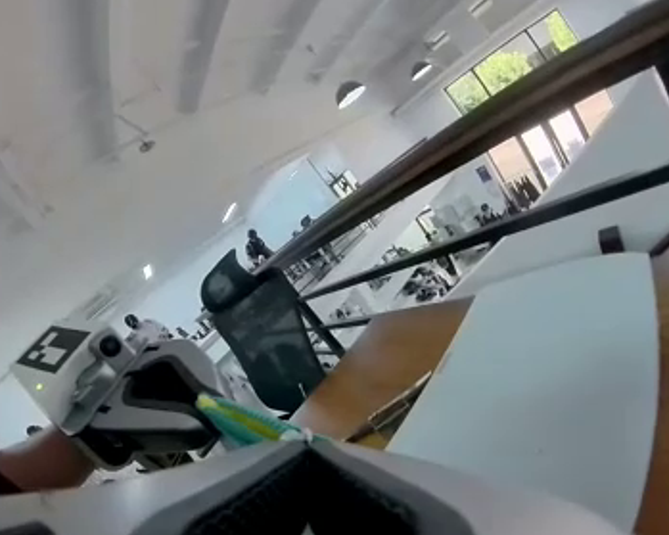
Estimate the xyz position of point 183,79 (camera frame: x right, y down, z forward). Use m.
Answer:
(-2.067, -2.714, 3.411)

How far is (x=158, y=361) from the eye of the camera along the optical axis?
0.619 ft

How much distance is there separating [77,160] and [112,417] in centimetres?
435.2

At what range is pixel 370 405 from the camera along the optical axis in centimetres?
46.9

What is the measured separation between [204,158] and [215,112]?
857mm

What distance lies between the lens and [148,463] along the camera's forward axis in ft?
0.597

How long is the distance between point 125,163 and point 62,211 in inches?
46.37

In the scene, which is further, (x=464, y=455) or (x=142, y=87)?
(x=142, y=87)

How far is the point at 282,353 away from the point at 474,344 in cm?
86.2

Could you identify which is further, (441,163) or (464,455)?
(441,163)

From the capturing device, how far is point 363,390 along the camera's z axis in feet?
1.717

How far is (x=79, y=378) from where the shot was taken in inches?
6.36

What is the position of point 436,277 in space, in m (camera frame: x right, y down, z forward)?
(2.295, 0.195, 6.390)

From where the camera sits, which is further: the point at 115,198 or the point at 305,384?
the point at 115,198

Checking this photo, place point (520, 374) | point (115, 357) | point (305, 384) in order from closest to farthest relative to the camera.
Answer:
point (115, 357), point (520, 374), point (305, 384)

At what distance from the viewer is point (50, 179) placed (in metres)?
2.552

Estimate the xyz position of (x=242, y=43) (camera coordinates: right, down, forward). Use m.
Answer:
(-1.247, -3.277, 3.516)

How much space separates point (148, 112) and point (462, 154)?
4527mm

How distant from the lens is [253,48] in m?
3.816

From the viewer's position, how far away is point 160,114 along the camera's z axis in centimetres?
364.4

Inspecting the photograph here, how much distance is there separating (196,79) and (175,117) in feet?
2.669

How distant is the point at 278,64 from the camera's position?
4438 millimetres

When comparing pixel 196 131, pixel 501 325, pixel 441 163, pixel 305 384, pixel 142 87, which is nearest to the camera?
pixel 501 325
